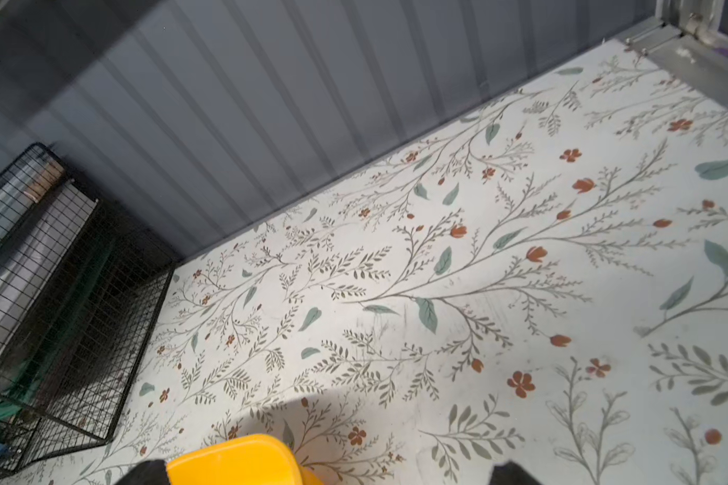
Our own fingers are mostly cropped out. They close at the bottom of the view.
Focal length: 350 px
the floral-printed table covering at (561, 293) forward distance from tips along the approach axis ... 0.171 meters
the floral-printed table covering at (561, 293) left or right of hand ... right
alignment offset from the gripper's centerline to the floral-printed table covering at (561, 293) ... right: 0.172 meters, down: 0.039 meters
